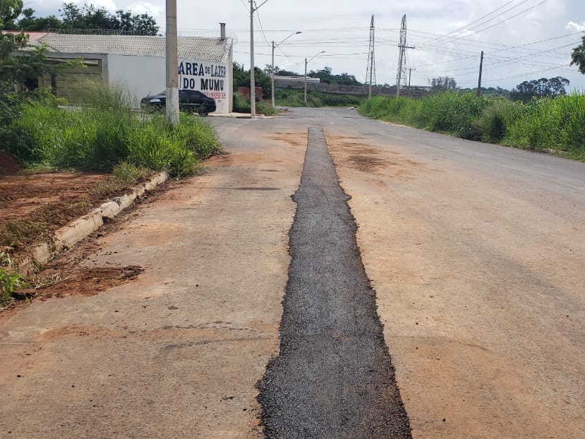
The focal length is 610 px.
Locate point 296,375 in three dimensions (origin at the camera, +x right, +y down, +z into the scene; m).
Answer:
(0.02, 0.82, 3.24)

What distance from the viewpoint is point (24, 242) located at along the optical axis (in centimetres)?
554

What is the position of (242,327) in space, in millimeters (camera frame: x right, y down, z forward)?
(-311, 679, 3931)

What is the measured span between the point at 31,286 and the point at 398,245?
315 centimetres

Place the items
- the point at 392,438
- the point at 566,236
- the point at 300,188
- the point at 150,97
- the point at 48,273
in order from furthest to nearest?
1. the point at 150,97
2. the point at 300,188
3. the point at 566,236
4. the point at 48,273
5. the point at 392,438

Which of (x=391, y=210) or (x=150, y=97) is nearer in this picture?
(x=391, y=210)

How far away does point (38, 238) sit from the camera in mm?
5735

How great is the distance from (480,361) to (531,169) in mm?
10535

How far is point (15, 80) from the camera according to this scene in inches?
469

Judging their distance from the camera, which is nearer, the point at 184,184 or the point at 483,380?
the point at 483,380

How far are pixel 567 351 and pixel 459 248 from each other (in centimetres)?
238

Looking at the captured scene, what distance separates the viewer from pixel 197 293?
4582 millimetres

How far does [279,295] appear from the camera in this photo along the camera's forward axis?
449 centimetres

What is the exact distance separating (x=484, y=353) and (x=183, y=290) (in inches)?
89.2

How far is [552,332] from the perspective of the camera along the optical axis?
376 cm

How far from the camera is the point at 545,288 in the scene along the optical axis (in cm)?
461

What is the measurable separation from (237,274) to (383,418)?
2436 millimetres

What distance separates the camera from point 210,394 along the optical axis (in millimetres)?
3110

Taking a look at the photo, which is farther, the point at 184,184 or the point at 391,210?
the point at 184,184

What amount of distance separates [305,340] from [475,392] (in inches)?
42.2

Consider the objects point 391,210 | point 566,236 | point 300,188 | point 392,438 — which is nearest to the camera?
point 392,438

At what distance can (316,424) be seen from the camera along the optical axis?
9.12ft

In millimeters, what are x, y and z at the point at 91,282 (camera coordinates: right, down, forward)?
(-1541, 488, 4933)
